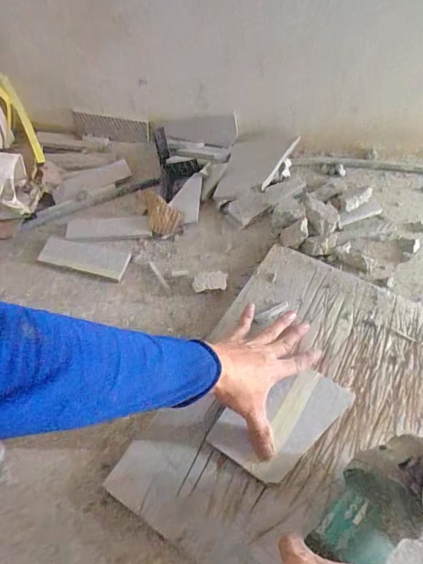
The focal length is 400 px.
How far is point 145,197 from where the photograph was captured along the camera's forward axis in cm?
73.4

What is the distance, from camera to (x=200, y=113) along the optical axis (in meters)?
0.771

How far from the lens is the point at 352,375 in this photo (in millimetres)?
531

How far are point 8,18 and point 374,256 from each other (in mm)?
712

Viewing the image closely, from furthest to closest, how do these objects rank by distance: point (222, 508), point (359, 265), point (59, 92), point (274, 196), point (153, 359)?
1. point (59, 92)
2. point (274, 196)
3. point (359, 265)
4. point (222, 508)
5. point (153, 359)

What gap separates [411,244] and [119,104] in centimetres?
62.6

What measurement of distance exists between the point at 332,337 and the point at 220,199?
306 mm

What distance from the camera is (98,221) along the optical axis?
716 mm

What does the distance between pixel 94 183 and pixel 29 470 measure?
49.5 cm

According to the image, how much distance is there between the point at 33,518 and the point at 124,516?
0.356ft

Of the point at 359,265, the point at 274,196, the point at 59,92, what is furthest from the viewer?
the point at 59,92

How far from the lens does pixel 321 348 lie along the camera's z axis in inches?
21.57

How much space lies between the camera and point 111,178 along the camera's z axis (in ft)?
2.501

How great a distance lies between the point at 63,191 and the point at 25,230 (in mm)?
99

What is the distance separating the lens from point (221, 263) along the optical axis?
0.660 metres

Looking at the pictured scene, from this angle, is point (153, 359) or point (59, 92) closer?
point (153, 359)

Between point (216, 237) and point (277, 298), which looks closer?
point (277, 298)

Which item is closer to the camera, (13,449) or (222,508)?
(222,508)

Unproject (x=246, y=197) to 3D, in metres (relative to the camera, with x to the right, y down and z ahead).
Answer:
(0.060, -0.146, 0.697)

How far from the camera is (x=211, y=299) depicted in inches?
24.26

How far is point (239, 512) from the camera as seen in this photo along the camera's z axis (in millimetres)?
448

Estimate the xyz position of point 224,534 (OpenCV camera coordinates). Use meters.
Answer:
(0.014, 0.275, 0.439)

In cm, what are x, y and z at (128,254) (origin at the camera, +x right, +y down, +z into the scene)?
(-13.8, -4.6, 67.3)
